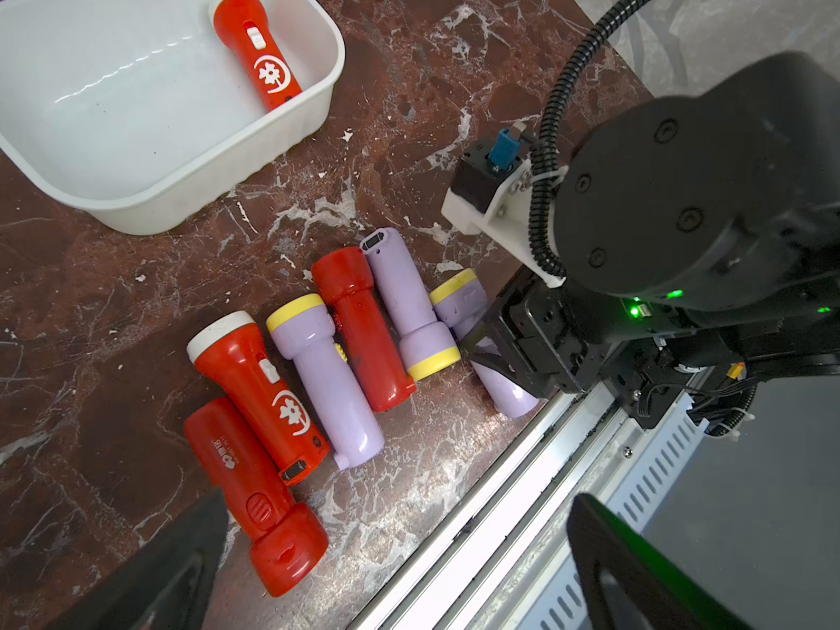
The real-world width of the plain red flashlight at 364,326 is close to 3.4 centimeters.
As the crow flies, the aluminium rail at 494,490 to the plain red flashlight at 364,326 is 17.3 centimeters.
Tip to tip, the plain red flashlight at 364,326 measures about 12.0 centimeters.
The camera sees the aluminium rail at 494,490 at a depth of 30.2 centimeters.
